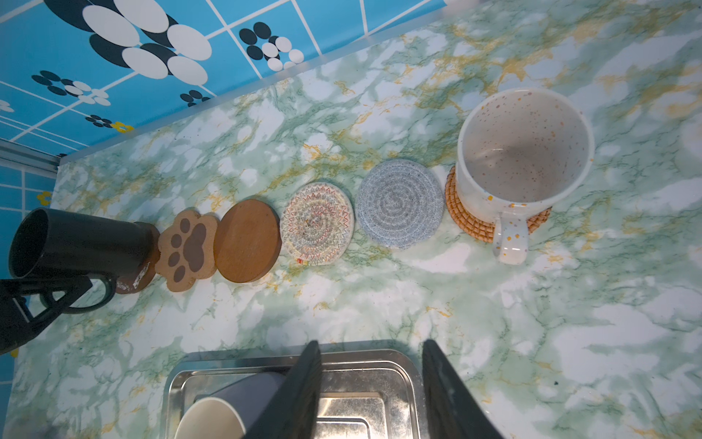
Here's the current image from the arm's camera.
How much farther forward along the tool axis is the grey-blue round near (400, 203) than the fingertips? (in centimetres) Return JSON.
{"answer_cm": 21.0}

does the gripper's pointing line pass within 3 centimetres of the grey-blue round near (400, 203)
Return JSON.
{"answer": false}

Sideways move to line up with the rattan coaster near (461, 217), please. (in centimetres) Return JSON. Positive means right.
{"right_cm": 10.7}

